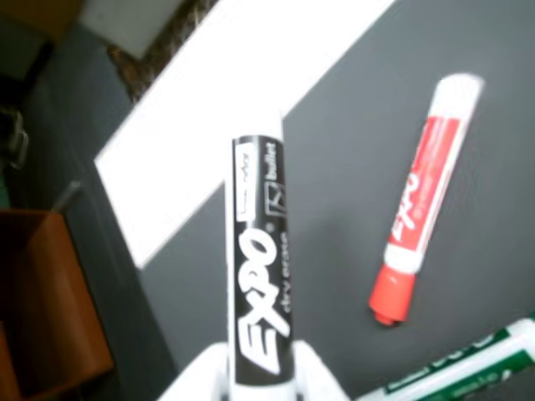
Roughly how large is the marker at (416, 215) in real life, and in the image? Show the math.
Actual size ≈ 12.1 cm
Endpoints: (381, 322), (463, 74)
Size in pixels = √((463 - 381)² + (322 - 74)²) = 261 px
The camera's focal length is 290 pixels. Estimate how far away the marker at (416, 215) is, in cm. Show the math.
Depth = focal length × actual size / size in pixels = 290 × 12.1 / 261 = 13.4 cm
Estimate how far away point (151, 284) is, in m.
0.259
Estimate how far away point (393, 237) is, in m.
0.138
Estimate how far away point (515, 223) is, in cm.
13.4
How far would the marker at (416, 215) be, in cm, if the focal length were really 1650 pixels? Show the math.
Depth = focal length × actual size / size in pixels = 1650 × 12.1 / 261 = 76.5 cm
